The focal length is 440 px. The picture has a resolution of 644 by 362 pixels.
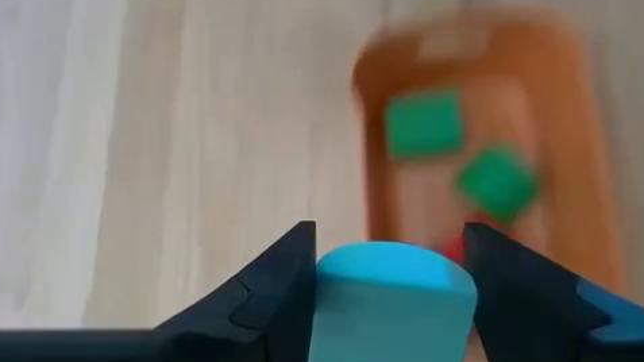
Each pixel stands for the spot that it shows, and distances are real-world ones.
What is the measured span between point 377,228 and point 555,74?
114mm

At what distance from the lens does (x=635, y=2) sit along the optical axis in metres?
0.236

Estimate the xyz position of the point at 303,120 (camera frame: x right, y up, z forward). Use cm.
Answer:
(-1.1, 3.7, 27.1)

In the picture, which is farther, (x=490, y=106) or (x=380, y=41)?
(x=490, y=106)

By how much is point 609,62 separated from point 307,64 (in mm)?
177

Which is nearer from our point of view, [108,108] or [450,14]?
[450,14]

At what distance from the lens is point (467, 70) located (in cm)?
23.4

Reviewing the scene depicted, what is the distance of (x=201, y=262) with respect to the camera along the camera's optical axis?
267 millimetres

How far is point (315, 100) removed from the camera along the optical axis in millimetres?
272

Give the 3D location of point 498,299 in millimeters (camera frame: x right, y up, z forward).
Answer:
(34, -23, 83)

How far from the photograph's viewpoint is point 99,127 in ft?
1.003

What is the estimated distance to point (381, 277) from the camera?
0.309 ft

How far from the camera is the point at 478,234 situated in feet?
0.315

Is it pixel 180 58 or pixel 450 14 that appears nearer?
pixel 450 14

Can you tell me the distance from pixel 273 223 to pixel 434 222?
0.093m

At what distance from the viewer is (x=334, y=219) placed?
253mm

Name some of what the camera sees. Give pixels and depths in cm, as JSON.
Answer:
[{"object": "light blue block", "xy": [393, 311], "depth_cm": 9.6}]

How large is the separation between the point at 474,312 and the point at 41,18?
37.9 cm
